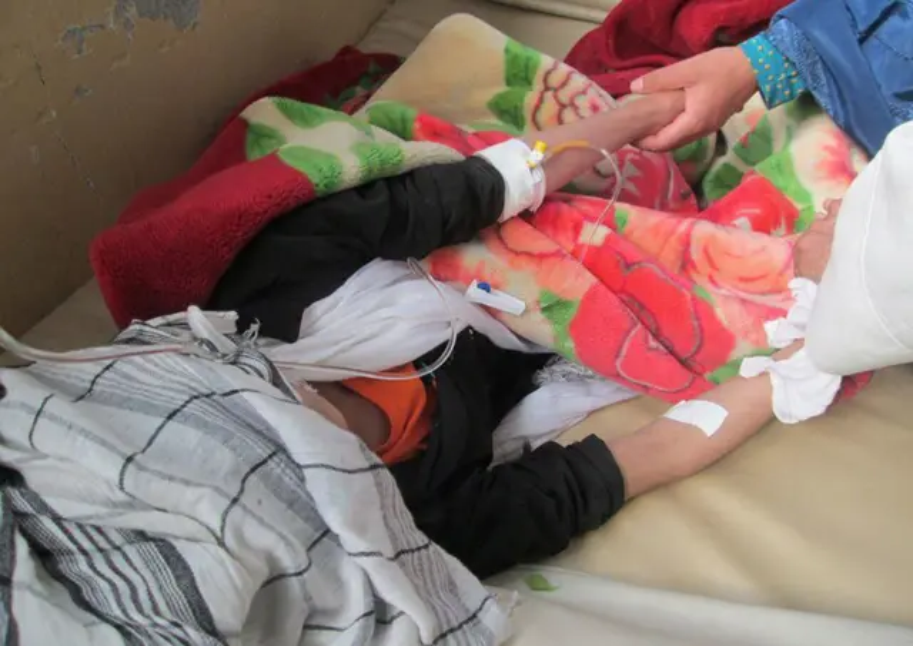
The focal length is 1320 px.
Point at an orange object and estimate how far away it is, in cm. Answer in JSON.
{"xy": [400, 412], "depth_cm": 153.9}
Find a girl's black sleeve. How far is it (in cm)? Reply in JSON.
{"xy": [355, 240], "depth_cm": 156.6}
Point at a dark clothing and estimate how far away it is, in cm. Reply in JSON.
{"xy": [461, 384], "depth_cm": 157.8}
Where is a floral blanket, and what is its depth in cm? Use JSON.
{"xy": [561, 255], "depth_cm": 165.1}
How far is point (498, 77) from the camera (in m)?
1.895
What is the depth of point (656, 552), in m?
1.451
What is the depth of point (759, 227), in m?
1.720
